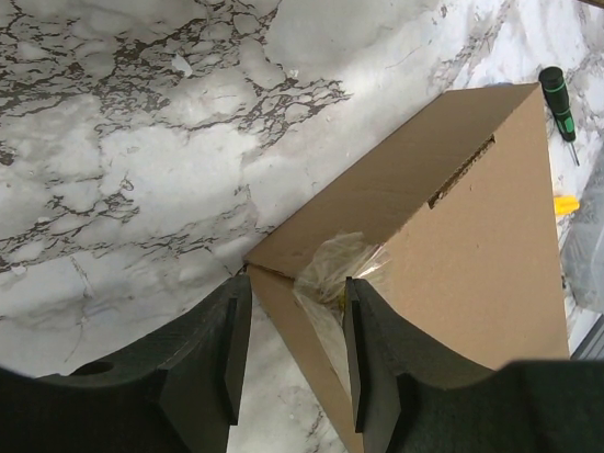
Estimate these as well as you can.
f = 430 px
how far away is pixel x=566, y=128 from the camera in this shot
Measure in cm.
Looks like 40.8 centimetres.
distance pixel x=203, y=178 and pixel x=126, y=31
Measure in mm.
That's roughly 59 millimetres.
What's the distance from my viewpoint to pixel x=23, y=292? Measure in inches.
The depth is 5.6 inches.
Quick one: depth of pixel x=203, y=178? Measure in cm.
It's 17.7 centimetres away.
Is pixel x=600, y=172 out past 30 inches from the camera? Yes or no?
No
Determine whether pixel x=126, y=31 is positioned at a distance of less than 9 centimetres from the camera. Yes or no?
No
